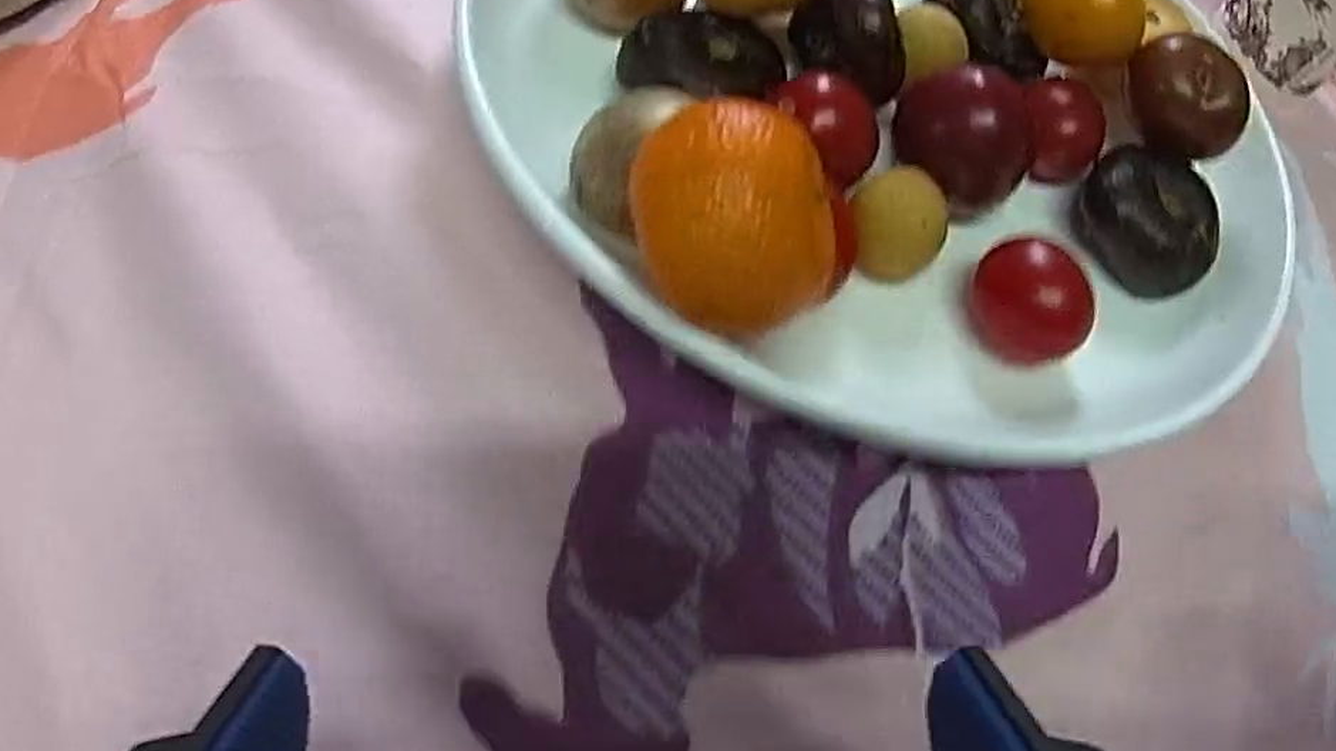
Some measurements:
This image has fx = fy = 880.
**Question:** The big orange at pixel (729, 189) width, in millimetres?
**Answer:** 38 millimetres

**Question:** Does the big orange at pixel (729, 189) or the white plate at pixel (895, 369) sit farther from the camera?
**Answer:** The white plate is farther.

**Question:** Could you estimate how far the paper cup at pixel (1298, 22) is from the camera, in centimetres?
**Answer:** The camera is 22.9 centimetres from the paper cup at pixel (1298, 22).

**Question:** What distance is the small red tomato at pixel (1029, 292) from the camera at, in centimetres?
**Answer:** Close to 18.5 centimetres.

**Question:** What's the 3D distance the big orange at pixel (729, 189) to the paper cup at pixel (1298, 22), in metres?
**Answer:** 0.269 metres or so.

